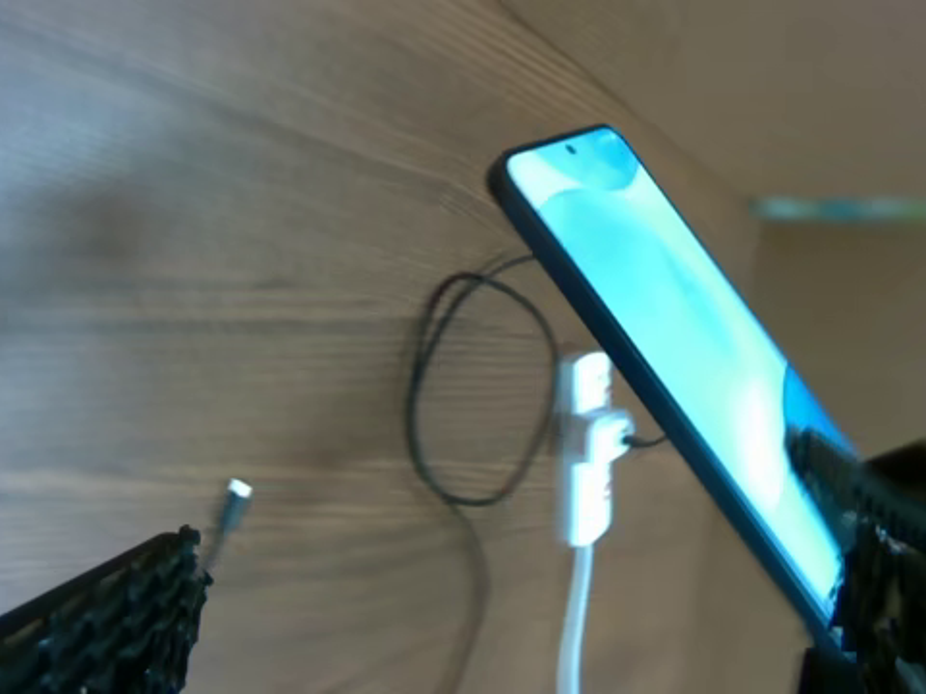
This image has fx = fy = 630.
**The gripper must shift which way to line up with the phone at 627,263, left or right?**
right

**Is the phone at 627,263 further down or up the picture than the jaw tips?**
up

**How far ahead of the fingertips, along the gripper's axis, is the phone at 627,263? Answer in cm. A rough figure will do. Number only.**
9

